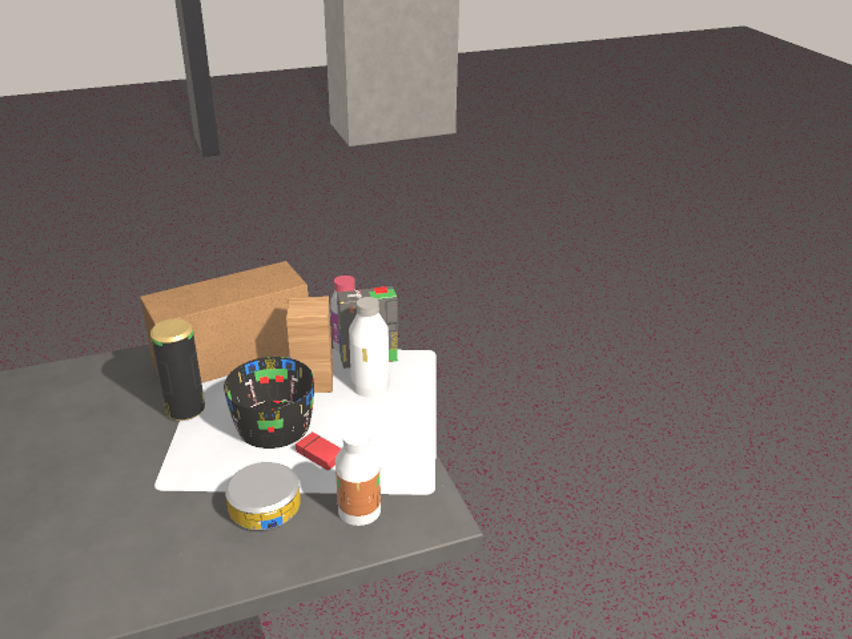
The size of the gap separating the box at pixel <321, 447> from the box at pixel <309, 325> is 10.0 centimeters.
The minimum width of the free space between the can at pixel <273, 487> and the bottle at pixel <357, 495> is 4.5 centimeters.
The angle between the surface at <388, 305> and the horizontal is 90°.
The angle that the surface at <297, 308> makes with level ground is 0°.
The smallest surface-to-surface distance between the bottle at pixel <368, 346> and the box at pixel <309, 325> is 2.7 centimeters.
